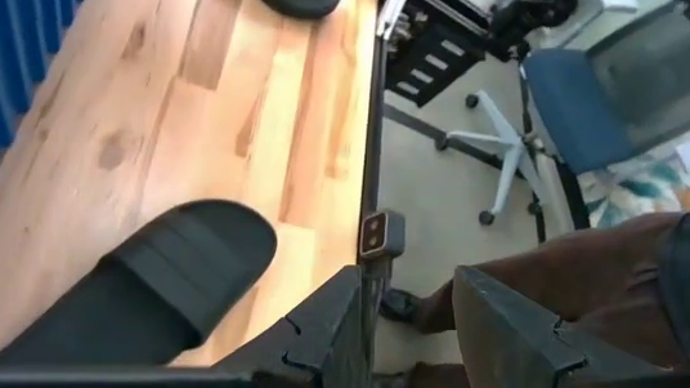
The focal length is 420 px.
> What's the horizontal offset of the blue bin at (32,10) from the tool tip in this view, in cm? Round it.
Maybe 23 cm to the left.
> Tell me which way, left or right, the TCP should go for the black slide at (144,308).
Left, that's it.
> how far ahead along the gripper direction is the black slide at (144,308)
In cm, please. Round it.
The black slide at (144,308) is 16 cm ahead.
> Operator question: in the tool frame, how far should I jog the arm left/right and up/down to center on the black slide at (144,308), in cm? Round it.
Shift 18 cm to the left and 11 cm down.
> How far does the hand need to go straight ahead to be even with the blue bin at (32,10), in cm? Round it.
19 cm ahead.
